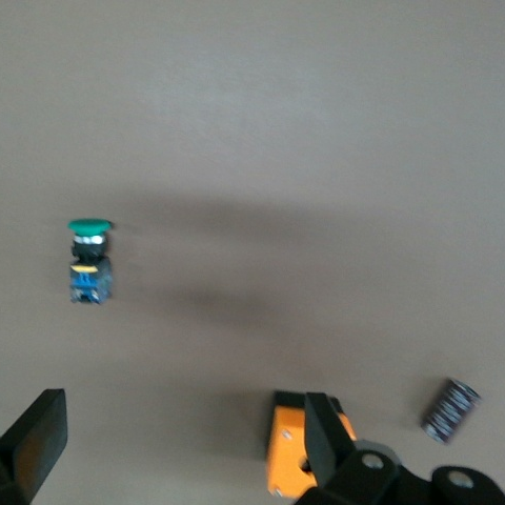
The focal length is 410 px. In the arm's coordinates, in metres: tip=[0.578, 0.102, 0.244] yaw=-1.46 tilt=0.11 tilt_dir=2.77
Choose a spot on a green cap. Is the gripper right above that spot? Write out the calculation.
Green cap: pixel (83, 226)
Spot straight below the gripper: (215, 260)
Error right in the image ≈ -0.123 m
Error up in the image ≈ 0.039 m
Image right, in the arm's axes = (cos(yaw), sin(yaw)) = (cos(-1.46), sin(-1.46)) = (0.111, -0.994)
Image up, in the arm's axes = (-sin(yaw), cos(yaw)) = (0.994, 0.111)
Move = error right × image right + error up × image up = -0.123 × (0.111, -0.994) + 0.039 × (0.994, 0.111) = (0.025, 0.127) m
Goal = tip + move = (0.578, 0.102) + (0.025, 0.127) = (0.603, 0.229) m
Length of the move = √(0.025² + 0.127²) = 0.129 m
Lined up (within 0.02 m)? 0.129 ≥ 0.02, so no
